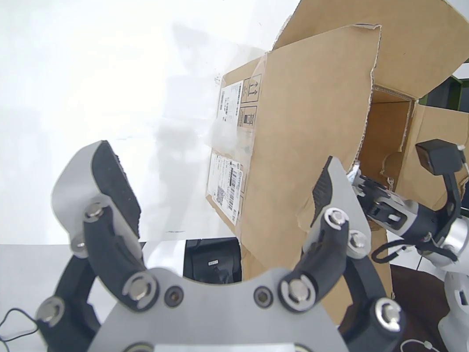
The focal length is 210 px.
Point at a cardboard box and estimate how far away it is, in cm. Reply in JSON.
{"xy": [339, 85], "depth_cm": 15.7}
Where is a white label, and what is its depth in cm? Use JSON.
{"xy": [229, 103], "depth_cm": 33.3}
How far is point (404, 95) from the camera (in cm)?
32.8
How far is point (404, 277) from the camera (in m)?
0.736
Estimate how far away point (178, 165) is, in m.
0.389
